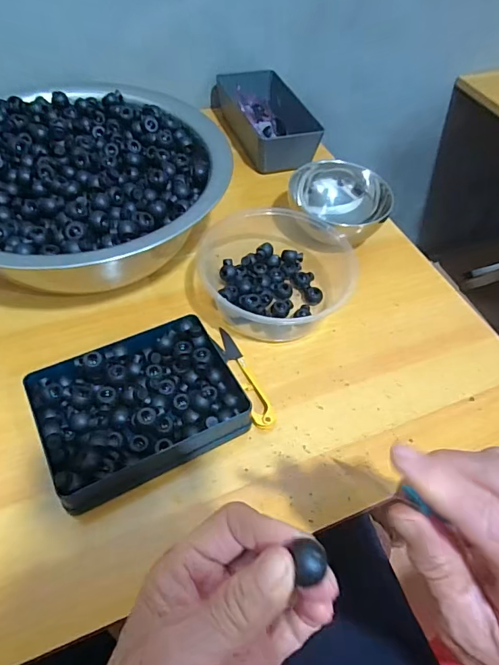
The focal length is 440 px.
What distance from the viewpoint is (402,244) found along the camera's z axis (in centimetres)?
50.0

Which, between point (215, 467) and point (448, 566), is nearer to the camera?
point (448, 566)

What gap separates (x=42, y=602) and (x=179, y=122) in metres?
0.431

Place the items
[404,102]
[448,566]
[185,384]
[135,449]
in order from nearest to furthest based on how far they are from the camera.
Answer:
[448,566] → [135,449] → [185,384] → [404,102]

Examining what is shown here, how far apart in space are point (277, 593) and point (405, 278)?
14.63 inches

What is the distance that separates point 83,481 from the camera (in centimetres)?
29.1

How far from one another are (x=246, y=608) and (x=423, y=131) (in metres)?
0.917

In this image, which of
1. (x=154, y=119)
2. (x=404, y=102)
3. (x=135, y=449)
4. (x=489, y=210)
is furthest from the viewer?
(x=489, y=210)

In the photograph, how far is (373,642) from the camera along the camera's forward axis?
0.351m

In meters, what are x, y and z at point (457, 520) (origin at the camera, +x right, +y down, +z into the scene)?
(0.083, 0.075, 0.178)

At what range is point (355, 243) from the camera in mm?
489

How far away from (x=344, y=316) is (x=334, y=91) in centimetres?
47.9

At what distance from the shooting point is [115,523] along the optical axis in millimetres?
306

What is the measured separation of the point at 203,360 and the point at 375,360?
0.160 meters

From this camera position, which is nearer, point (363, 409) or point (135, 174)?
point (363, 409)

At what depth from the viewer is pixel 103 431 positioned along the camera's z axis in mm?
328

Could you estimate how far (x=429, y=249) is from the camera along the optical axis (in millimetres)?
1130

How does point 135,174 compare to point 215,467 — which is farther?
point 135,174

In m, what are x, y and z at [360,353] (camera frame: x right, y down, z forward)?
(0.102, 0.020, 0.410)

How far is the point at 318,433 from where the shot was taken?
359 millimetres

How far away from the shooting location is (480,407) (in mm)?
381

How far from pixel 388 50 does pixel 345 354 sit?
58.8 centimetres

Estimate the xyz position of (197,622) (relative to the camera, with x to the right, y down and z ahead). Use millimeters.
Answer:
(-20, 113, 173)
